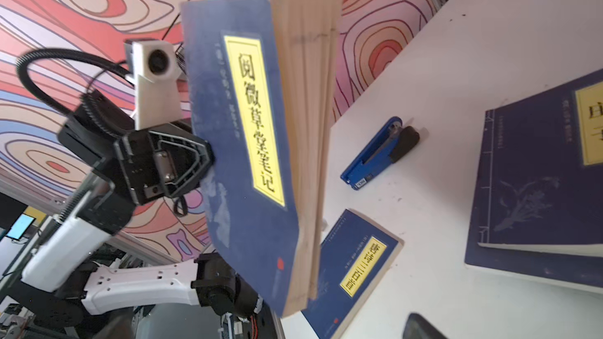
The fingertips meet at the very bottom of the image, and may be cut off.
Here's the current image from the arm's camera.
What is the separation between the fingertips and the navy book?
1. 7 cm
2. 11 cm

2

